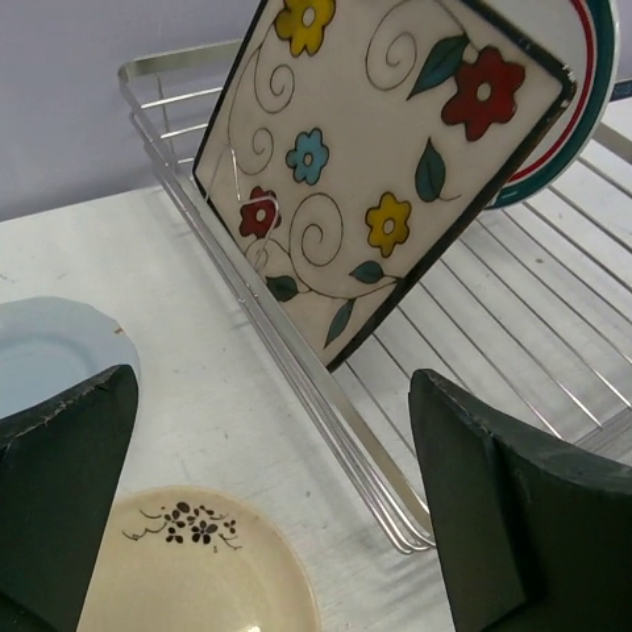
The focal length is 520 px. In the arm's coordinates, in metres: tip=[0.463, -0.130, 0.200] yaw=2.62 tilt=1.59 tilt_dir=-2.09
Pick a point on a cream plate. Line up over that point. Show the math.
Cream plate: at (191, 560)
Spot straight below the gripper: (257, 558)
Gap right in the picture ≈ -0.036 m
Gap up in the picture ≈ -0.001 m
Picture right, in the arm's axes = (cos(yaw), sin(yaw)) = (cos(2.62), sin(2.62)) = (-0.867, 0.498)
Picture up, in the arm's axes = (-sin(yaw), cos(yaw)) = (-0.498, -0.867)
Move = gap right × picture right + gap up × picture up = -0.036 × (-0.867, 0.498) + (-0.001) × (-0.498, -0.867) = (0.032, -0.017) m
Target = tip + move = (0.463, -0.130) + (0.032, -0.017) = (0.495, -0.147) m
Distance to move = √(0.032² + (-0.017)²) = 0.036 m
Lined up already (within 0.02 m)? 0.036 ≥ 0.02, so no
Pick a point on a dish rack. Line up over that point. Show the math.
Dish rack: at (554, 312)
Spot straight below the gripper: (257, 558)
Gap right in the picture ≈ 0.231 m
Gap up in the picture ≈ 0.195 m
Picture right, in the arm's axes = (cos(yaw), sin(yaw)) = (cos(2.62), sin(2.62)) = (-0.867, 0.498)
Picture up, in the arm's axes = (-sin(yaw), cos(yaw)) = (-0.498, -0.867)
Move = gap right × picture right + gap up × picture up = 0.231 × (-0.867, 0.498) + 0.195 × (-0.498, -0.867) = (-0.297, -0.054) m
Target = tip + move = (0.463, -0.130) + (-0.297, -0.054) = (0.166, -0.184) m
Distance to move = √((-0.297)² + (-0.054)²) = 0.302 m
Lined up already (within 0.02 m)? 0.302 ≥ 0.02, so no
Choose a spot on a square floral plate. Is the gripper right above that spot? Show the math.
Square floral plate: at (373, 121)
Spot straight below the gripper: (257, 558)
Gap right in the picture ≈ 0.052 m
Gap up in the picture ≈ 0.188 m
Picture right, in the arm's axes = (cos(yaw), sin(yaw)) = (cos(2.62), sin(2.62)) = (-0.867, 0.498)
Picture up, in the arm's axes = (-sin(yaw), cos(yaw)) = (-0.498, -0.867)
Move = gap right × picture right + gap up × picture up = 0.052 × (-0.867, 0.498) + 0.188 × (-0.498, -0.867) = (-0.139, -0.137) m
Target = tip + move = (0.463, -0.130) + (-0.139, -0.137) = (0.324, -0.267) m
Distance to move = √((-0.139)² + (-0.137)²) = 0.195 m
Lined up (within 0.02 m)? 0.195 ≥ 0.02, so no
